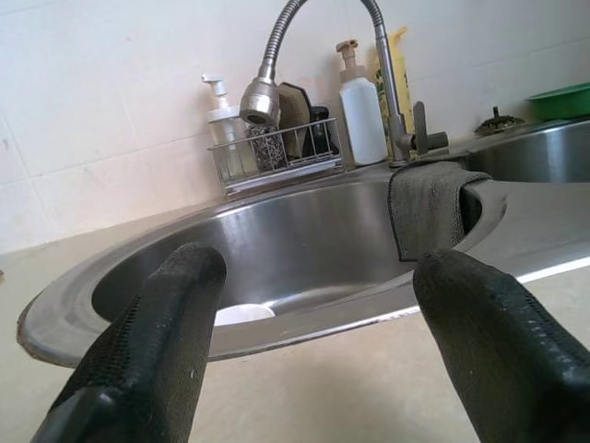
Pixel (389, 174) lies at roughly 20in from the camera.
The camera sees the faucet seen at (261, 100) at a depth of 15in.
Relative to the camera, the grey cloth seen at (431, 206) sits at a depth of 16in.
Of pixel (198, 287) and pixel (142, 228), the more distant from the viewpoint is pixel (142, 228).
